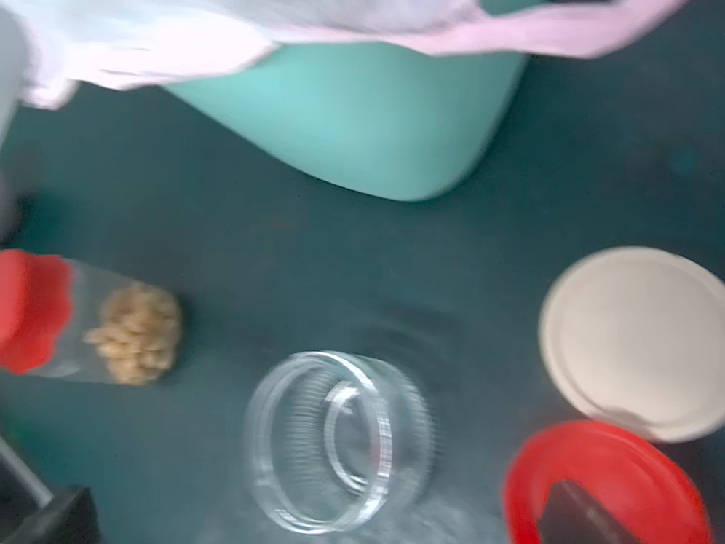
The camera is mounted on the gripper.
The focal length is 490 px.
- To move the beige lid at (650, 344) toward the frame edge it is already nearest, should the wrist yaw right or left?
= left
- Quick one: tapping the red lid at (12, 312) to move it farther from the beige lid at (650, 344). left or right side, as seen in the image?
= right
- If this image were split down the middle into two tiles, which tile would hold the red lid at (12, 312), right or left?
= left
